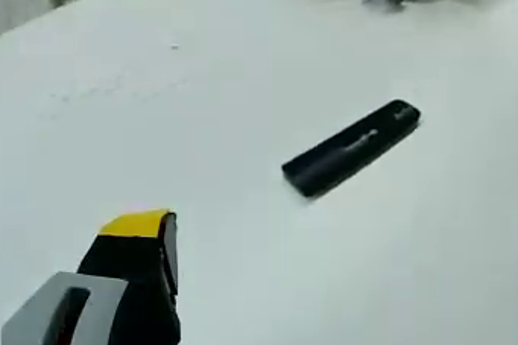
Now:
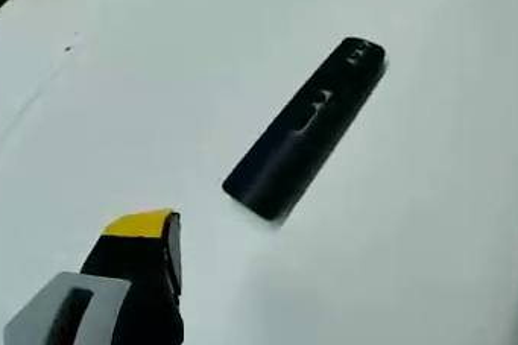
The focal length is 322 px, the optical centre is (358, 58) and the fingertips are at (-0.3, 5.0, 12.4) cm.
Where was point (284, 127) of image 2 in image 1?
[336, 143]
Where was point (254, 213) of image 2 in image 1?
[298, 190]
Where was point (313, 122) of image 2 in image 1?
[357, 145]
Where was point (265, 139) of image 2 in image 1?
[320, 147]
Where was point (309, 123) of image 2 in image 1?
[353, 145]
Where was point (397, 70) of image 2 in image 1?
[427, 128]
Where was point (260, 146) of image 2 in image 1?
[316, 150]
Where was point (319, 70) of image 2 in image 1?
[370, 115]
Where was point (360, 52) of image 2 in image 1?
[403, 110]
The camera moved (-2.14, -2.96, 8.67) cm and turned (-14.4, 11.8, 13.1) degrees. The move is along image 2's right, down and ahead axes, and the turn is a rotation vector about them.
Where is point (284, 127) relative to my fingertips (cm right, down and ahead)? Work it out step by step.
In image 1: (336, 143)
Lens distortion: small
Without the rotation = (336, 143) rotated by (14.4, -11.8, -13.1) degrees = (281, 72)
Parallax in y = 72 - 127 = -55 px
Pixels from centre = 72 - 58 = 14 px
Depth = (focal length * move down - pixels from centre * move ahead) / parallax = (322 * (-2.96) - 14 * 8.67) / (-55) = (-953.12 - 121.38) / (-55) = -1074.5 / (-55) = 19.5 cm
Right of the camera ≈ -4.6 cm
Down from the camera ≈ 4.3 cm
From the fingertips = (right, down, depth) - fingertips = (-4.6, 4.3, 19.5) - (-0.3, 5.0, 12.4) = (-4.3, -0.7, 7.1) cm
Between the fingers? no
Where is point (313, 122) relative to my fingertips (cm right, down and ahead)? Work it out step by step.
In image 1: (357, 145)
Lens distortion: small
Without the rotation = (357, 145) rotated by (14.4, -11.8, -13.1) degrees = (302, 69)
Parallax in y = 69 - 122 = -53 px
Pixels from centre = 69 - 58 = 11 px
Depth = (focal length * move down - pixels from centre * move ahead) / parallax = (322 * (-2.96) - 11 * 8.67) / (-53) = (-953.12 - 95.37) / (-53) = -1048.49 / (-53) = 19.8 cm
Right of the camera = (x - centre x) * depth / focal length = (313 - 358) * 19.8 / 322 = -2.8 cm
Down from the camera = (y - centre y) * depth / focal length = (122 - 58) * 19.8 / 322 = 3.9 cm
From the fingertips = (right, down, depth) - fingertips = (-2.8, 3.9, 19.8) - (-0.3, 5.0, 12.4) = (-2.5, -1.1, 7.4) cm
Between the fingers? no
